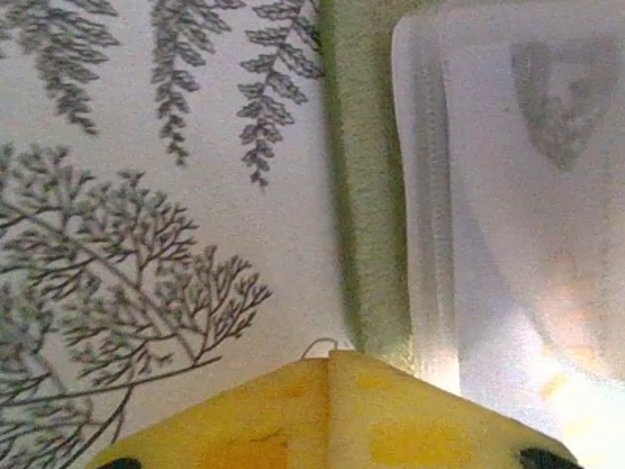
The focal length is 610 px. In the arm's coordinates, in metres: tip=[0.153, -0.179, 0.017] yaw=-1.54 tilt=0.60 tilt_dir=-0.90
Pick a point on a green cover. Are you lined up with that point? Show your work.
Green cover: at (360, 13)
Spot straight below the gripper: (312, 370)
Error right in the picture ≈ 0.007 m
Error up in the picture ≈ 0.056 m
Picture right, in the arm's axes = (cos(yaw), sin(yaw)) = (cos(-1.54), sin(-1.54)) = (0.031, -1.000)
Picture up, in the arm's axes = (-sin(yaw), cos(yaw)) = (1.000, 0.031)
Move = error right × picture right + error up × picture up = 0.007 × (0.031, -1.000) + 0.056 × (1.000, 0.031) = (0.056, -0.005) m
Target = tip + move = (0.153, -0.179) + (0.056, -0.005) = (0.209, -0.184) m
Length of the move = √(0.056² + (-0.005)²) = 0.056 m
Lined up (within 0.02 m)? 0.056 ≥ 0.02, so no
